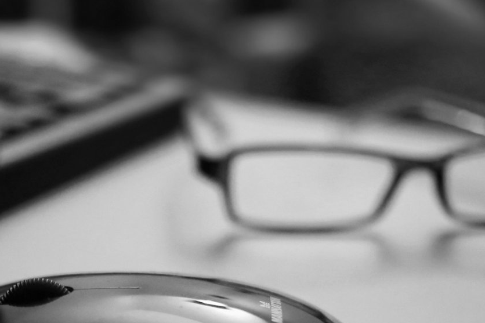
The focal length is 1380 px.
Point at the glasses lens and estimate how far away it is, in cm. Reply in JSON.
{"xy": [307, 188], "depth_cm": 44.7}
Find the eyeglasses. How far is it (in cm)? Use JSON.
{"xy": [369, 178], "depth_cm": 45.8}
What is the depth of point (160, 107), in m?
0.48
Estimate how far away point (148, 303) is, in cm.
31.0
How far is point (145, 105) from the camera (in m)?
0.48
